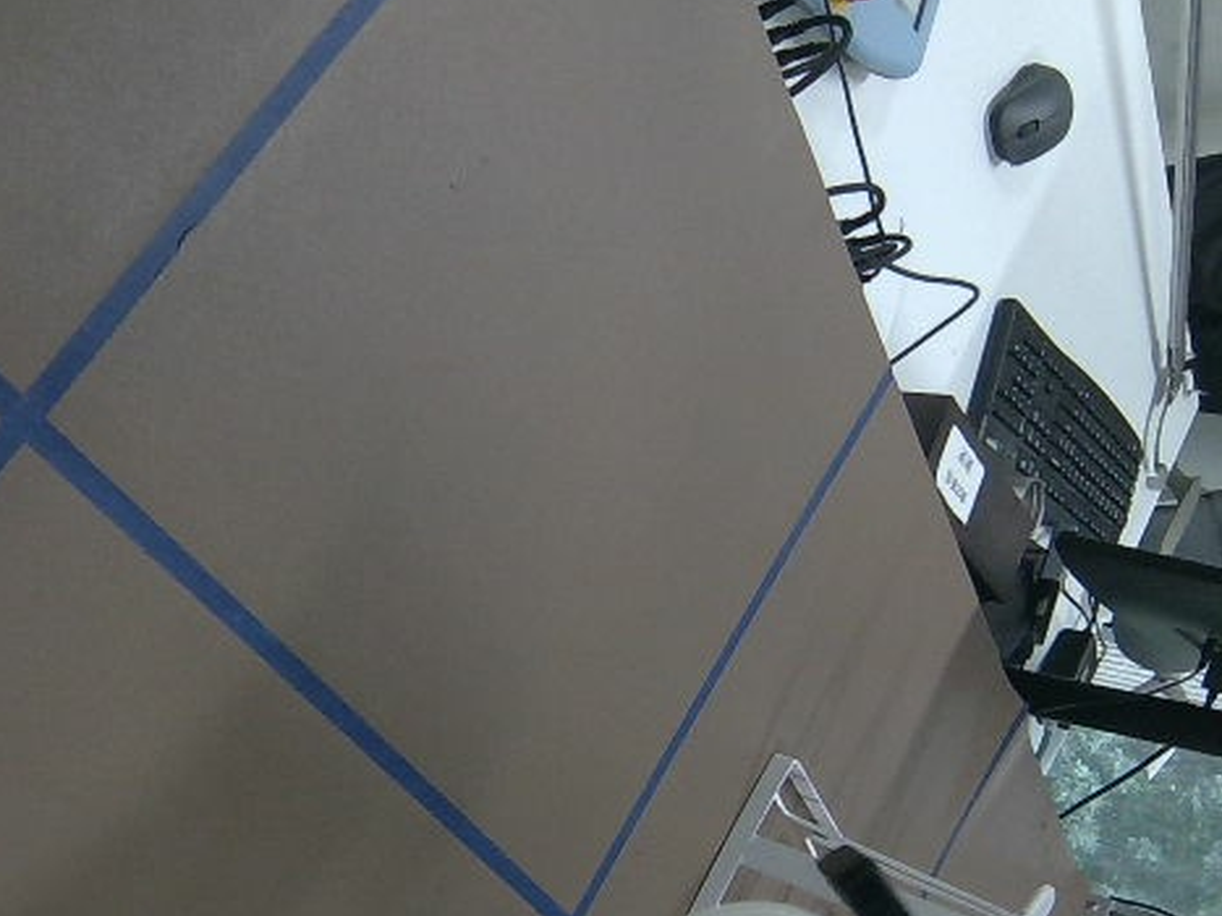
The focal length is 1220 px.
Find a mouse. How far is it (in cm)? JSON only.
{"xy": [1032, 113], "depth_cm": 100.2}
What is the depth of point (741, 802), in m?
0.727
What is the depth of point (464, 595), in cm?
52.8
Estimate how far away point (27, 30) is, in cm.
35.5
